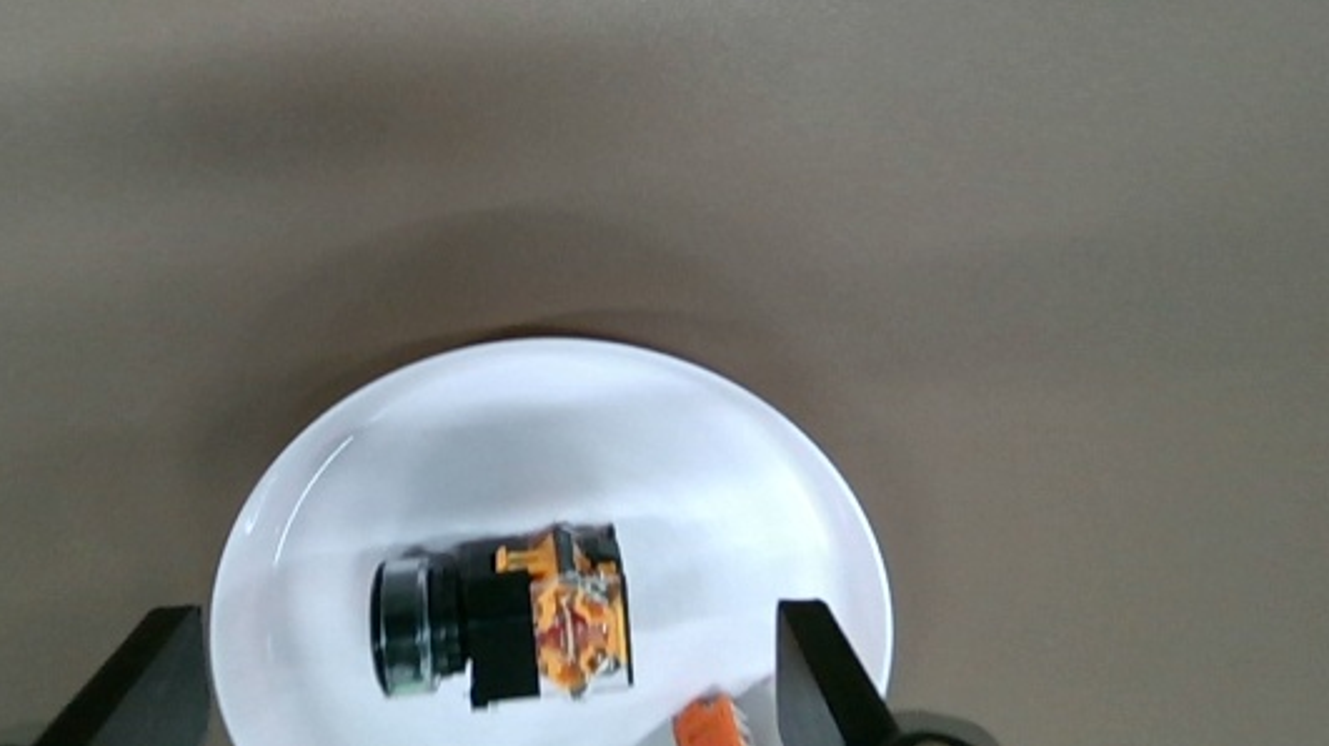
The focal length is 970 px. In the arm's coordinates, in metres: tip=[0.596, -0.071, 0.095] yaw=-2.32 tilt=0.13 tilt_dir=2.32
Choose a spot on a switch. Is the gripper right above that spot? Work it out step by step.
Switch: pixel (499, 619)
Spot straight below the gripper: (513, 395)
Gap right in the image ≈ -0.003 m
Gap up in the image ≈ -0.051 m
Image right, in the arm's axes = (cos(yaw), sin(yaw)) = (cos(-2.32), sin(-2.32)) = (-0.681, -0.732)
Image up, in the arm's axes = (-sin(yaw), cos(yaw)) = (0.732, -0.681)
Move = gap right × image right + gap up × image up = -0.003 × (-0.681, -0.732) + (-0.051) × (0.732, -0.681) = (-0.035, 0.037) m
Goal = tip + move = (0.596, -0.071) + (-0.035, 0.037) = (0.561, -0.034) m
Distance to move = √((-0.035)² + 0.037²) = 0.051 m
Lined up (within 0.02 m)? 0.051 ≥ 0.02, so no
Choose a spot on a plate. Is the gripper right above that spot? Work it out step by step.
Plate: pixel (571, 426)
Spot straight below the gripper: (513, 395)
Gap right in the image ≈ 0.016 m
Gap up in the image ≈ -0.010 m
Image right, in the arm's axes = (cos(yaw), sin(yaw)) = (cos(-2.32), sin(-2.32)) = (-0.681, -0.732)
Image up, in the arm's axes = (-sin(yaw), cos(yaw)) = (0.732, -0.681)
Move = gap right × image right + gap up × image up = 0.016 × (-0.681, -0.732) + (-0.010) × (0.732, -0.681) = (-0.018, -0.005) m
Goal = tip + move = (0.596, -0.071) + (-0.018, -0.005) = (0.578, -0.076) m
Distance to move = √((-0.018)² + (-0.005)²) = 0.019 m
Lined up (within 0.02 m)? 0.019 < 0.02, so yes
